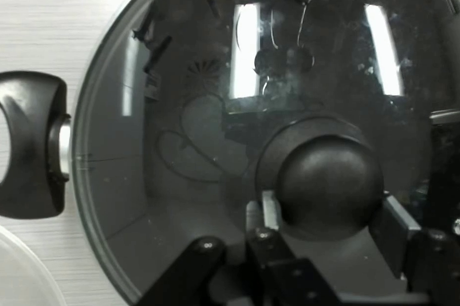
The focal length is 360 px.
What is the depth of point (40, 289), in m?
0.315
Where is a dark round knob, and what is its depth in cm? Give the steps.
Pixel: (328, 187)
Opposite edges: (314, 138), (345, 237)
Apparent size = √((345 − 314)² + (237 − 138)²) = 104 px
True size ≈ 4.7 cm
Depth = focal length × true size / apparent size = 360 × 4.7 / 104 = 16.3 cm
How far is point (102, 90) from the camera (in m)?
0.192
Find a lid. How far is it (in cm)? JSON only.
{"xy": [278, 53], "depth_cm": 19.5}
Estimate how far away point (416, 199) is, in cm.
21.4
